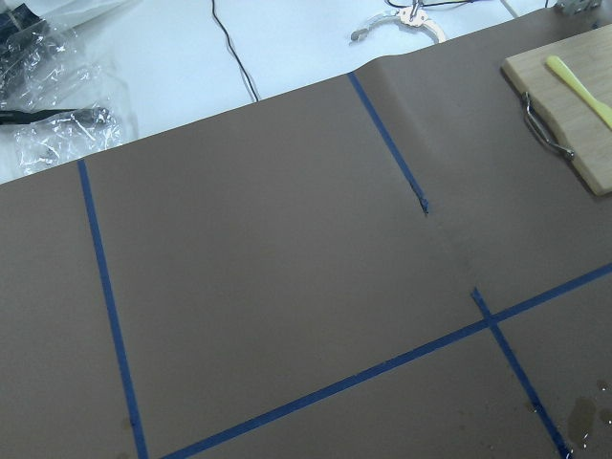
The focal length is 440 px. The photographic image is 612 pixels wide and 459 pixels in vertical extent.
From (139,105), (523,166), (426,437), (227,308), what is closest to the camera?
(426,437)

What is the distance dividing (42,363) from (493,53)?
0.74 metres

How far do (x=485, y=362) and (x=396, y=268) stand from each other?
142 millimetres

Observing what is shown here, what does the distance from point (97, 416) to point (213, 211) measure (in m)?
0.26

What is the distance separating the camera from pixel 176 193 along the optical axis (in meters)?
0.58

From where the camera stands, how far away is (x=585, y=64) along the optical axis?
2.108 feet

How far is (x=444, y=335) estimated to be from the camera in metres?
0.50

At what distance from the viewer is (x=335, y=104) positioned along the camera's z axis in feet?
2.09

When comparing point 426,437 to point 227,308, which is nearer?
point 426,437

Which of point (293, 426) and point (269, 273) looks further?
point (269, 273)

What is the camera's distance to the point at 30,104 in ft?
2.31

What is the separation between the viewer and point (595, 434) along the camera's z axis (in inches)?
18.11

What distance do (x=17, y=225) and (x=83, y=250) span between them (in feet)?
0.32

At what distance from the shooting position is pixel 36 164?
68.4 cm

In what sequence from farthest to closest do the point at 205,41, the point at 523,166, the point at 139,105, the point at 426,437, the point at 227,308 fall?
the point at 205,41
the point at 139,105
the point at 523,166
the point at 227,308
the point at 426,437

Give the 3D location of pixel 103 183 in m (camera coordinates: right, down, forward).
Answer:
(-0.267, -0.064, 0.585)

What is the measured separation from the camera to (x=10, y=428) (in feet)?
1.52

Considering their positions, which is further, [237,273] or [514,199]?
[514,199]

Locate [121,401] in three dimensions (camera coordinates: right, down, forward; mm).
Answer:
(-198, 181, 476)

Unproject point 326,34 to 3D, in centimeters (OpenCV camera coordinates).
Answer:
(3.8, -37.0, 83.3)

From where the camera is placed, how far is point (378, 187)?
0.58 meters

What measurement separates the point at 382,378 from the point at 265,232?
8.65 inches

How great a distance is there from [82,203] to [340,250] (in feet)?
1.11
